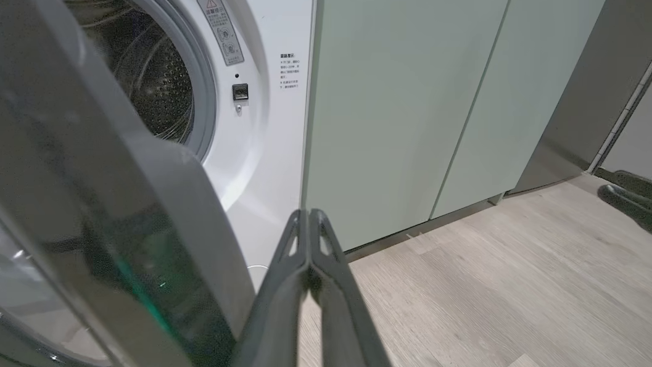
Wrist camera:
1. depth of the warning-triangle sticker at (x=221, y=28)
(in inches)
13.6 inches
2. depth of the spot at (x=345, y=115)
(in inches)
19.8 inches
3. depth of the spot at (x=530, y=355)
(in inches)
26.7 inches
4. depth of the spot at (x=453, y=173)
(in inches)
32.4 inches
5. depth of the spot at (x=578, y=7)
(in inches)
28.2 inches
6. depth of the spot at (x=484, y=65)
(in inches)
25.1 inches
7. How much distance separates the camera from the spot at (x=221, y=134)? (in inches)
16.7 inches
8. From where this photo was taken, how far away is the spot at (x=249, y=48)? (in inches)
14.8 inches
